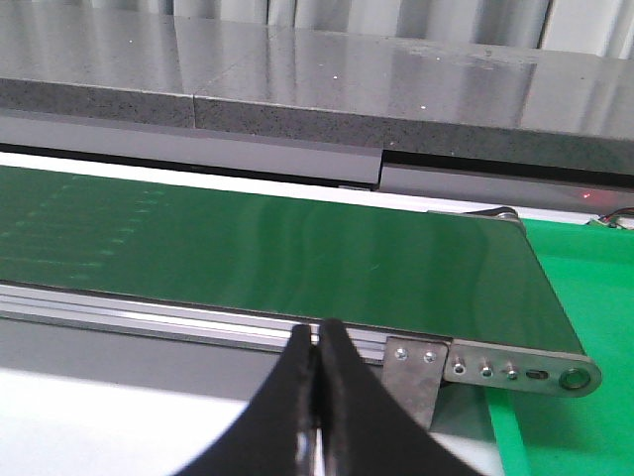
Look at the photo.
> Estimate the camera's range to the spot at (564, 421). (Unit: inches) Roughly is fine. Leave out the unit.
12
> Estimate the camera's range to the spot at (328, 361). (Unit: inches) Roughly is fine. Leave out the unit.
4
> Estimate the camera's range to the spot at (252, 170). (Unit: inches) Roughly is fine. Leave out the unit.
24
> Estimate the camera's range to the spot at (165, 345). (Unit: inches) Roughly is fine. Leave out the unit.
14
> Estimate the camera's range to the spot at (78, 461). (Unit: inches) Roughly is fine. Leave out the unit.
11
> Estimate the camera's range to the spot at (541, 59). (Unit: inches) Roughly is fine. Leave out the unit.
37
